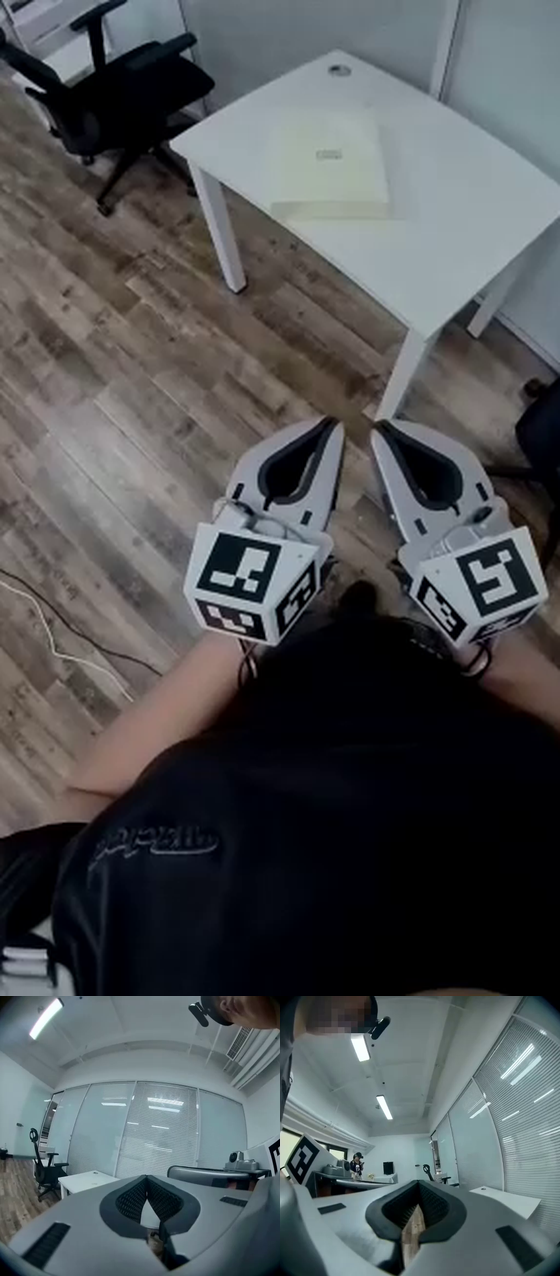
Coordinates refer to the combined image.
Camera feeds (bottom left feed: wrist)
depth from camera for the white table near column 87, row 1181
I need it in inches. 30.9in.
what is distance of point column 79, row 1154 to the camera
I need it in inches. 50.6in.
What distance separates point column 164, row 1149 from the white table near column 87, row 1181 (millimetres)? 1019mm.
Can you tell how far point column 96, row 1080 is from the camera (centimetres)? 150.6cm.
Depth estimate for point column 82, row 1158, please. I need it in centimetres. 125.9cm.
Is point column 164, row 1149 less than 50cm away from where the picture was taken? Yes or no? No.
